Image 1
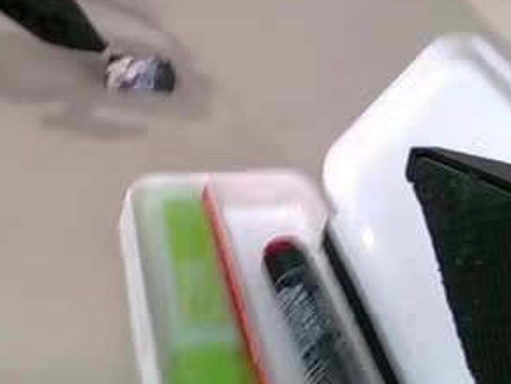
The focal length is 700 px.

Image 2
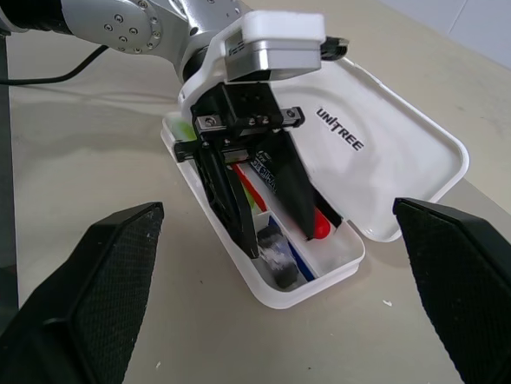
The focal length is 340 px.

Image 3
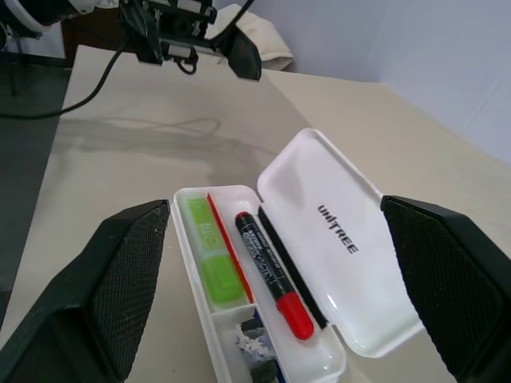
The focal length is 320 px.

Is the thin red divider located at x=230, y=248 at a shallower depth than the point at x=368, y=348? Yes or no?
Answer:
no
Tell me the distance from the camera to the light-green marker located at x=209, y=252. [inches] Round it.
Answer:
about 10 inches
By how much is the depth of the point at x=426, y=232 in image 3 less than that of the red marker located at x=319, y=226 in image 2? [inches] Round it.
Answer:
6 inches
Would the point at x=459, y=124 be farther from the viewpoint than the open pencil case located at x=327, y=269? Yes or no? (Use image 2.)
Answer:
yes
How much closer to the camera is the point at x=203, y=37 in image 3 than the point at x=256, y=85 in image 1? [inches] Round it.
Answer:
5 inches
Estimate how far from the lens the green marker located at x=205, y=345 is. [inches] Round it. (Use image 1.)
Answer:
about 10 inches
